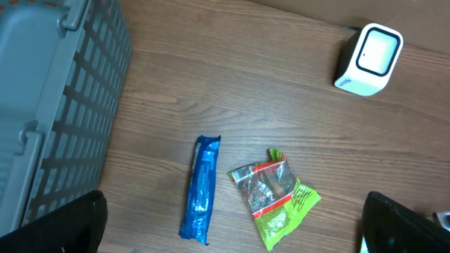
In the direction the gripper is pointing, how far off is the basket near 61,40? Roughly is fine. 15 cm
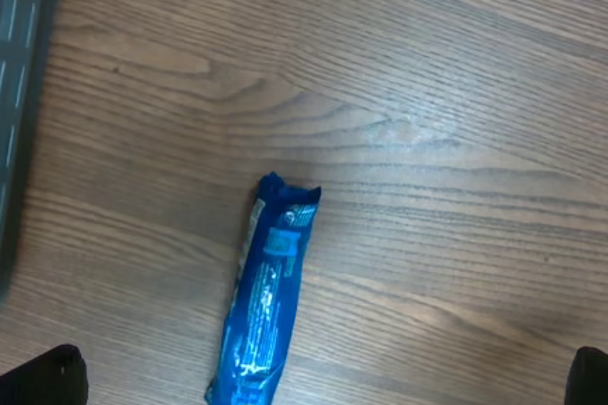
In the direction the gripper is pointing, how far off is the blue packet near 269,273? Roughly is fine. 18 cm
